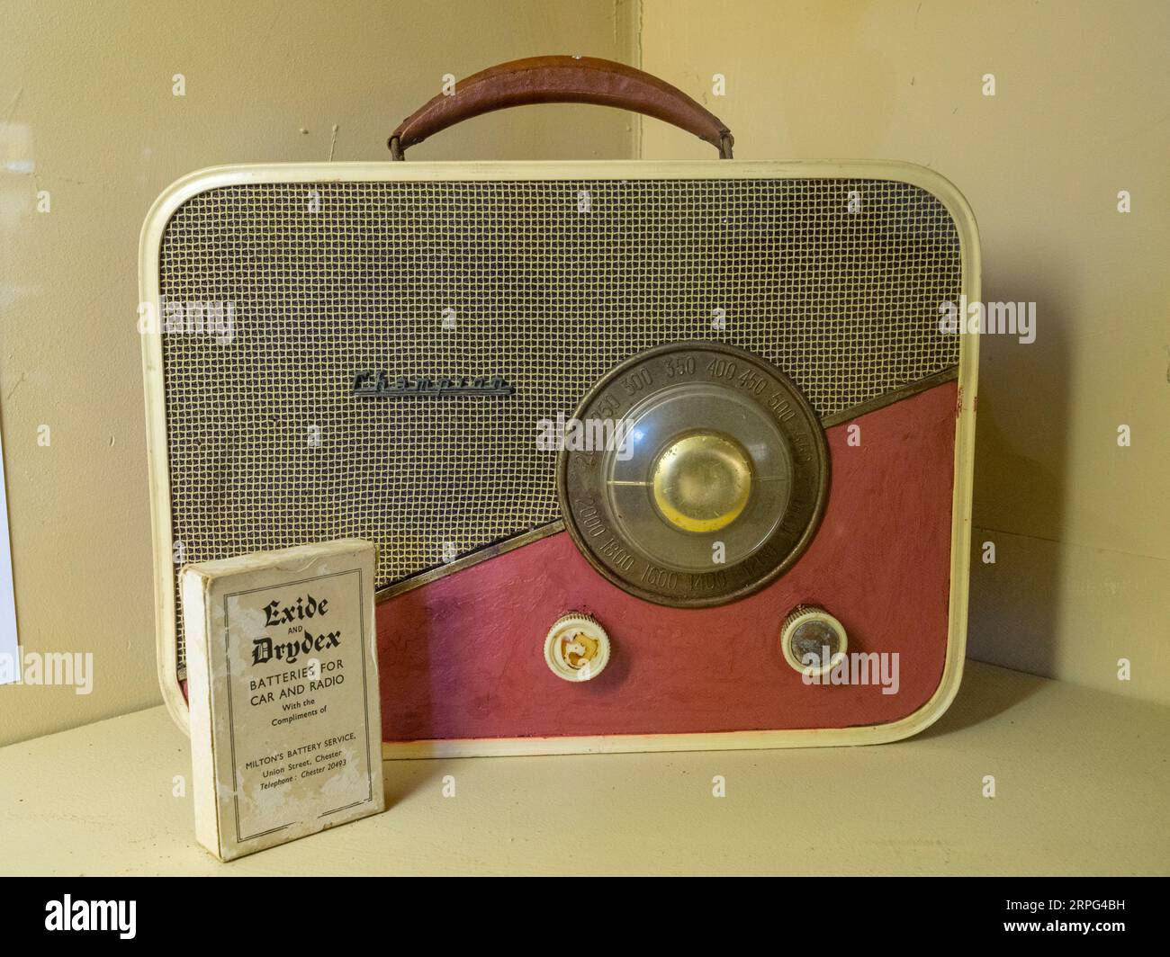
| camera-to-perforated metal grille at (511, 326) distance | 58.4 centimetres |
| the spot at pixel (839, 61) or the vintage portable radio nearer camera | The vintage portable radio |
| the spot at pixel (799, 280) depth estimate | 59.0 centimetres |
| camera-to-spot at pixel (38, 693) distance | 63.0 centimetres |
| distance from camera to the diagonal chrome trim strip | 59.6 centimetres |
| the circular tuning dial distance to camera | 58.1 centimetres |
| the spot at pixel (396, 555) depth estimate | 59.0 centimetres |
